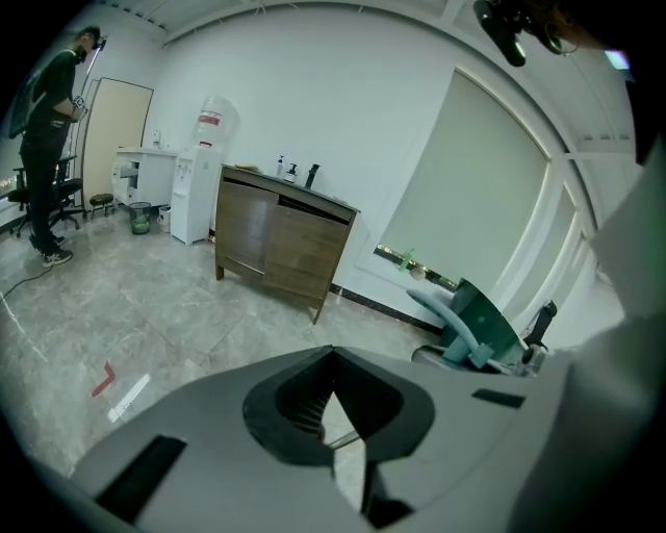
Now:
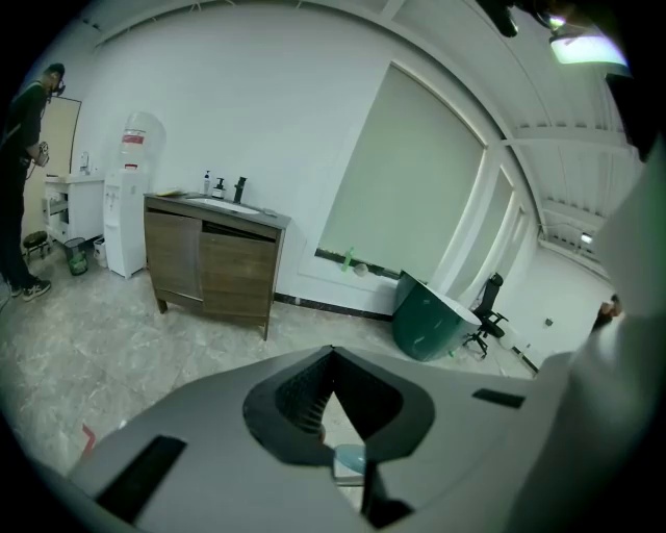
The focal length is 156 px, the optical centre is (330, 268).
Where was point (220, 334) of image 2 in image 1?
[271, 309]
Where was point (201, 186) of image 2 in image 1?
[274, 169]
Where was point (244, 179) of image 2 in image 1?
[317, 166]
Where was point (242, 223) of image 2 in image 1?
[319, 201]
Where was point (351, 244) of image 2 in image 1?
[412, 244]
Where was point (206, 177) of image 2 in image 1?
[279, 162]
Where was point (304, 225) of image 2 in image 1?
[369, 219]
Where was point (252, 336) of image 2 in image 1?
[302, 318]
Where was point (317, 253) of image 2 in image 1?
[376, 251]
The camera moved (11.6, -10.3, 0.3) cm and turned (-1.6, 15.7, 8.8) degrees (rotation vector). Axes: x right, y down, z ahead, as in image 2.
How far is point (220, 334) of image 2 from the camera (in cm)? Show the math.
In image 1: (271, 309)
Lens distortion: too large to triangulate
Depth ~ 85.8 cm
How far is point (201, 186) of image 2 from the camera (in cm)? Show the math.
In image 1: (274, 169)
Lens distortion: too large to triangulate
Depth ~ 89.3 cm
